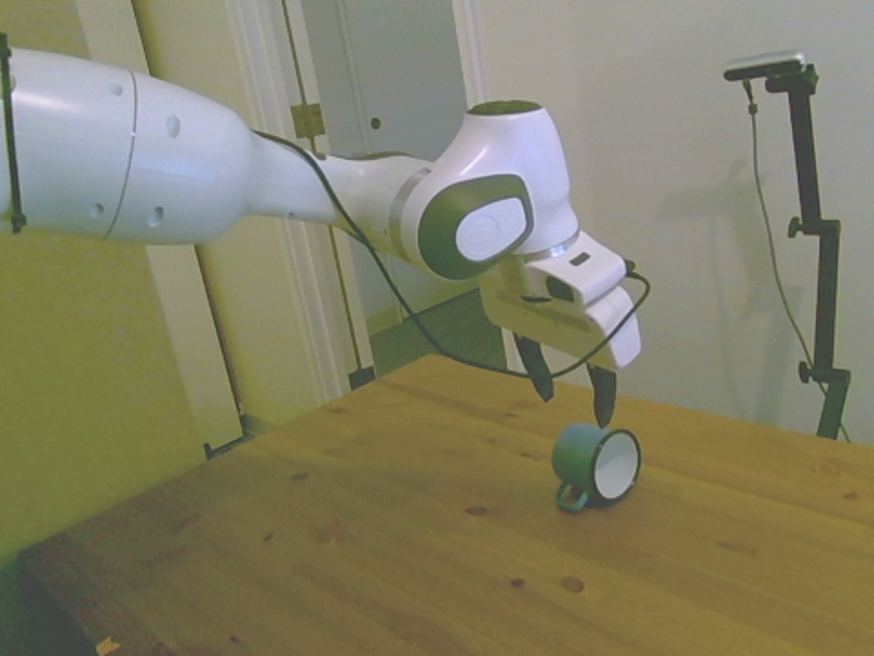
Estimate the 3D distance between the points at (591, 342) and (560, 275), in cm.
7.9
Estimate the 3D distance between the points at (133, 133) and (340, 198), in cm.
23.2
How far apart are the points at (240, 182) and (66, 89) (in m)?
0.108
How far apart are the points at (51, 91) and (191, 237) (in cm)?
11.4
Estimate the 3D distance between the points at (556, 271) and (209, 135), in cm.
31.5
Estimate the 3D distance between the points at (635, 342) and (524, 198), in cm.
17.7
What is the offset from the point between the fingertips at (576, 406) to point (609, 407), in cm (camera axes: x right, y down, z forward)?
3.2, -0.6, -4.4
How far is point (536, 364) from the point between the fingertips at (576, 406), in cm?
6.4
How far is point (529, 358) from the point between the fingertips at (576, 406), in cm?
7.4
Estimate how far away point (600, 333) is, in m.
0.663
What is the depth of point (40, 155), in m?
0.395
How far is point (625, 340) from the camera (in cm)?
66.8
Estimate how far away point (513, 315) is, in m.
0.767
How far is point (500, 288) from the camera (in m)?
0.765
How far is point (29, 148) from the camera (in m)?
0.392
